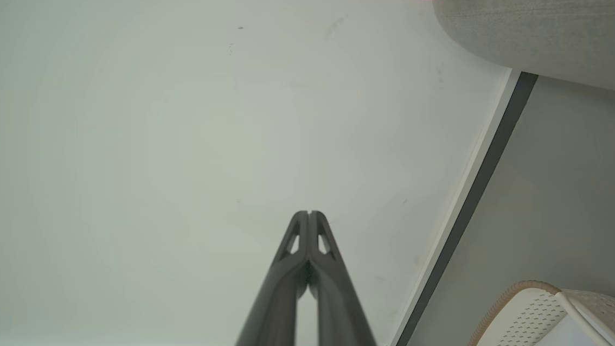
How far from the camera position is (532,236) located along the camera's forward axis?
0.503 meters

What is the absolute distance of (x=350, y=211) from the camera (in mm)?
662

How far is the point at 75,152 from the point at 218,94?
0.338m

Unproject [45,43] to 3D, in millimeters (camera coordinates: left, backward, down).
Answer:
(460, -474, -230)

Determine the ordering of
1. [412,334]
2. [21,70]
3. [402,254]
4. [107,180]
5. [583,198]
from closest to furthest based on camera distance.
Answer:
[583,198] < [21,70] < [107,180] < [402,254] < [412,334]

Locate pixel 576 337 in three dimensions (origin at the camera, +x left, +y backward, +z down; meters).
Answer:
(-0.409, -0.348, 0.247)

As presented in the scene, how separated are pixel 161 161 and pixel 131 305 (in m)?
0.523

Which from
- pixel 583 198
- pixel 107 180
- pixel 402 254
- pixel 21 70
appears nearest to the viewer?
pixel 583 198

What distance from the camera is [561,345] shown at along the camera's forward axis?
367 millimetres

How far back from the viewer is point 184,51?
496 millimetres

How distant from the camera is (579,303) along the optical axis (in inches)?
11.00

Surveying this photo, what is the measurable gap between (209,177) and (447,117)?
53.3 centimetres

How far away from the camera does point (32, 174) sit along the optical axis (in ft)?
1.896

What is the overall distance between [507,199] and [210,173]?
0.669 m

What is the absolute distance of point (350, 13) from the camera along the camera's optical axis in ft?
1.582

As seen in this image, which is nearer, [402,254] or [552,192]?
[552,192]

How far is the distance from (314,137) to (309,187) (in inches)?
4.79

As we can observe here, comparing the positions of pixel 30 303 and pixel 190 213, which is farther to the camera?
pixel 30 303

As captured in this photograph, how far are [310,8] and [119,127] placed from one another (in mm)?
433

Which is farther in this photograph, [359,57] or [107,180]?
[107,180]

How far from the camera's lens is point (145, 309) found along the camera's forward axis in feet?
2.588

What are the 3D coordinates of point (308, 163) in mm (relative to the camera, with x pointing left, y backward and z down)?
(-1, -601, -21)

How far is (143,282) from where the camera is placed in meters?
0.738
